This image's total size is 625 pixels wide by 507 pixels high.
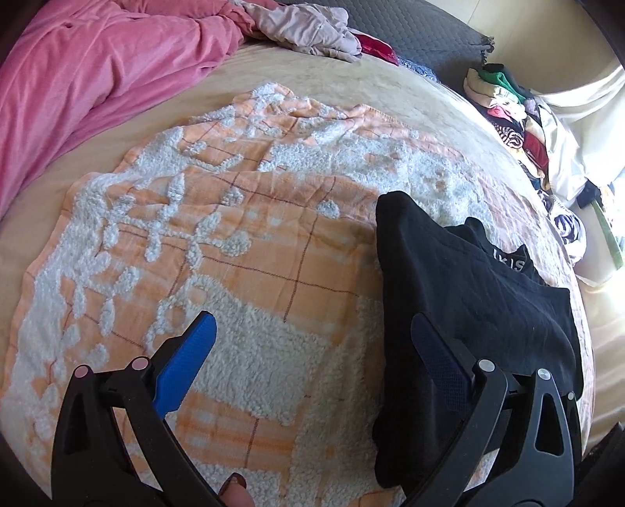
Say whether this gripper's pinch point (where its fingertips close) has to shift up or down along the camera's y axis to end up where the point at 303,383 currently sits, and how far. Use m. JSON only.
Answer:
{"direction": "down", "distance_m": 0.047}

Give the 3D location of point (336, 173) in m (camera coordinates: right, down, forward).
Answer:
(0.025, -0.078, 0.238)

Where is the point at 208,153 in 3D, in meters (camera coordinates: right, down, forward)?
(-0.104, -0.097, 0.215)

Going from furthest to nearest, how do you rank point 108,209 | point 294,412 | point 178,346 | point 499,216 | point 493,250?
point 499,216
point 493,250
point 108,209
point 294,412
point 178,346

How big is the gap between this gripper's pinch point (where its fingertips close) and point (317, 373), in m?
0.044

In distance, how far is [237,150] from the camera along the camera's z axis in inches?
8.91

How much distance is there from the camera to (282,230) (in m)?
0.185

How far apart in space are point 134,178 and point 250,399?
0.200m

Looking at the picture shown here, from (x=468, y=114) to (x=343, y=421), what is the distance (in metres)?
1.202

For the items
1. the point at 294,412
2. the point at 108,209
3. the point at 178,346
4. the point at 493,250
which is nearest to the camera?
the point at 178,346

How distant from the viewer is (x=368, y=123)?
34.4 cm

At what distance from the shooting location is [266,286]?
0.158 metres

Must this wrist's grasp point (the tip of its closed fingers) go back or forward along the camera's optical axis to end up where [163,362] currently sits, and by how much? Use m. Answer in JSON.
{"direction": "back", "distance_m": 0.065}

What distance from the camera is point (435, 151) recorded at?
0.371 m

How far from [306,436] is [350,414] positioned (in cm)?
3.2

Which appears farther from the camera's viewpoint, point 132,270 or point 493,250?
point 493,250

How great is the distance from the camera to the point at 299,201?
205 mm

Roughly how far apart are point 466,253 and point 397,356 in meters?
0.138

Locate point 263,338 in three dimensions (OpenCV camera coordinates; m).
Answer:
(-0.030, 0.055, 0.140)

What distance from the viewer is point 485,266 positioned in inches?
7.98

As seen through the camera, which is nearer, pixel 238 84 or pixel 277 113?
pixel 277 113

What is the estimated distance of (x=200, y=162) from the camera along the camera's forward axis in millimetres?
208

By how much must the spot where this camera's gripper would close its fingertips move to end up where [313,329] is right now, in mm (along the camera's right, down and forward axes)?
(1, 18, 21)

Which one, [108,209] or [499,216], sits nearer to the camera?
[108,209]

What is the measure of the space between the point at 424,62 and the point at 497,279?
176.5cm

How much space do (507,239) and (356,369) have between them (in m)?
0.336

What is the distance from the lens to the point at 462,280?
18.0 centimetres
